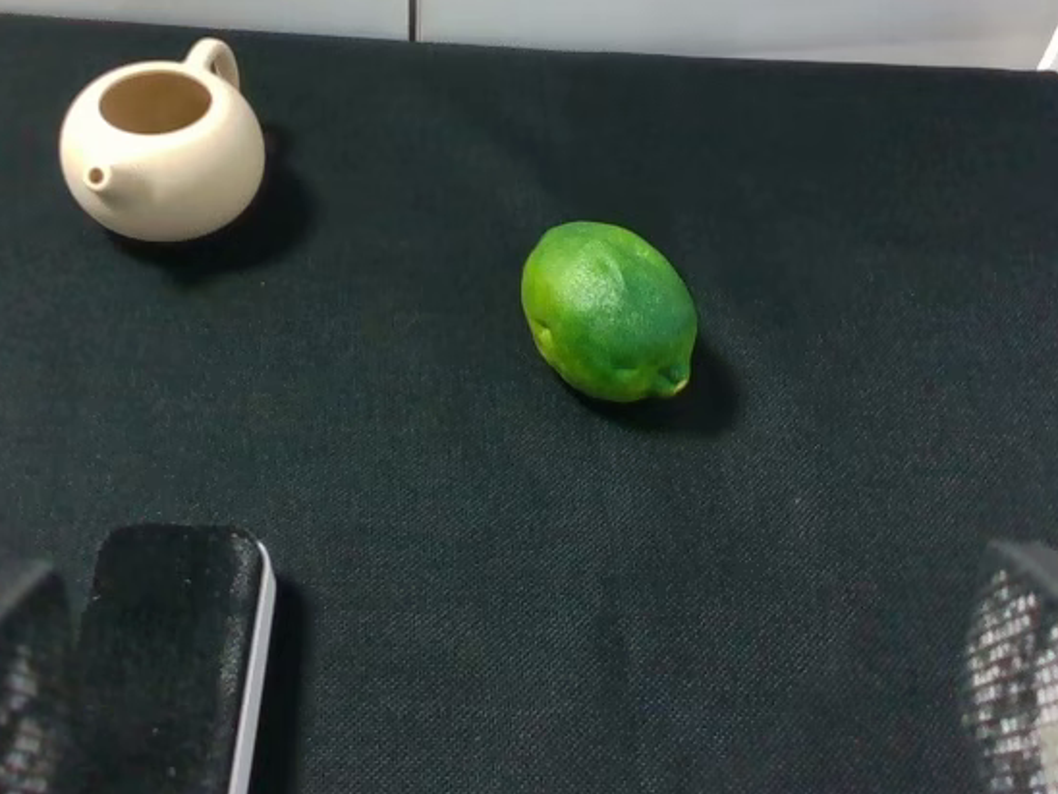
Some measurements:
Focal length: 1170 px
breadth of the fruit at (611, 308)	0.069 m.
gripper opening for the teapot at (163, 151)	0.085 m.
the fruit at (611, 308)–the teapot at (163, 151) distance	0.194 m.
